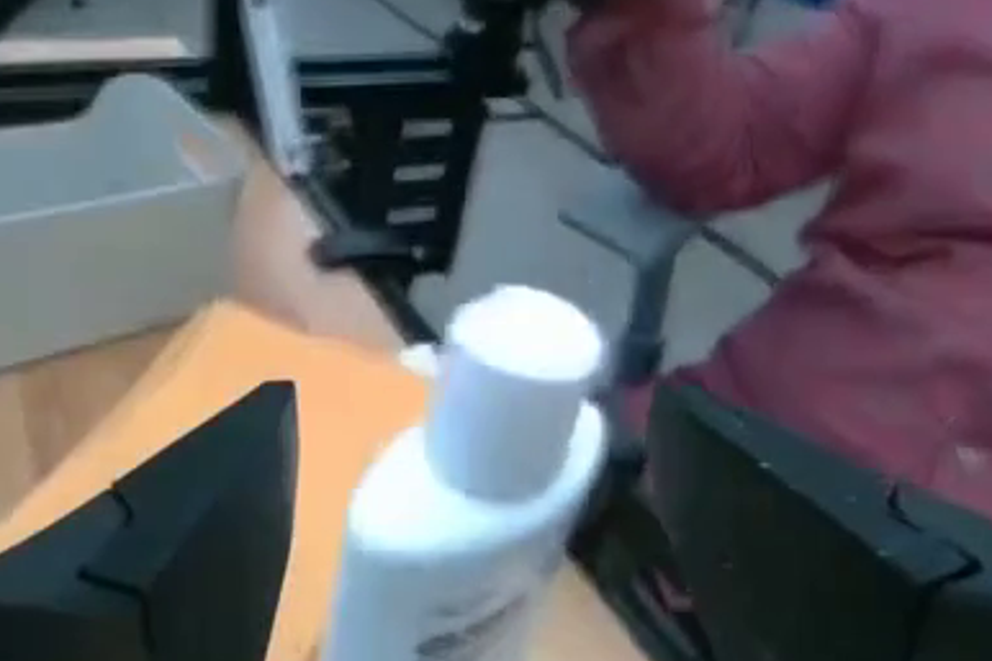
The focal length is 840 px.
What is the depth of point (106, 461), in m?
0.303
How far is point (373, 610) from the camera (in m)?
0.135
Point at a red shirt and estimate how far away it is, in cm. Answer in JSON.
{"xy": [975, 345], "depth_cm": 46.3}
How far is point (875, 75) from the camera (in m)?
0.580
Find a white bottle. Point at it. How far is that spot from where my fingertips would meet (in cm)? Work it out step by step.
Where the fingertips would meet: pixel (467, 405), depth ≈ 11.0 cm
White bottle: pixel (476, 484), depth ≈ 13.1 cm
Forward = object depth - fingertip depth = 13.1 - 11.0 = 2.1 cm
Right of the fingertips ≈ 0.4 cm
Down from the fingertips ≈ 1.6 cm
Total distance = √(forward² + right² + down²) = √(2.1² + 0.4² + 1.6²) = 2.7 cm
